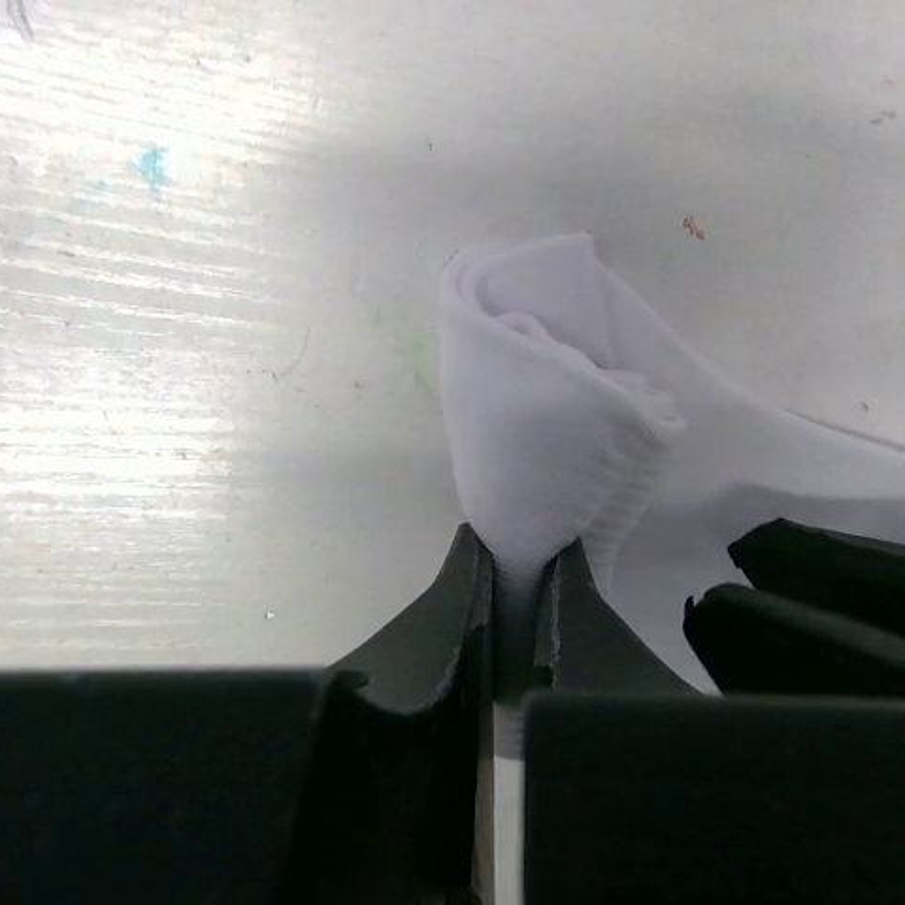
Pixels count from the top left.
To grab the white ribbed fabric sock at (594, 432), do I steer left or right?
right

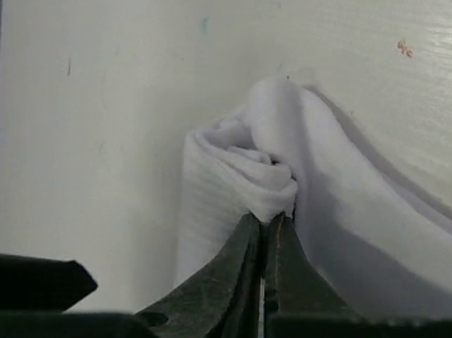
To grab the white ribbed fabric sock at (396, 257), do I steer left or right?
right

